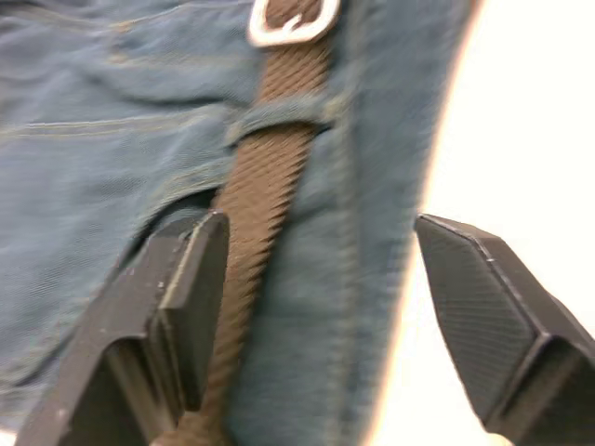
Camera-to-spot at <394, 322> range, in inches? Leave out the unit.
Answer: 4.5
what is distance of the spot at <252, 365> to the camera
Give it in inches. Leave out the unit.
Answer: 3.9
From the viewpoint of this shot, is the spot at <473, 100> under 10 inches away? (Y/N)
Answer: Y
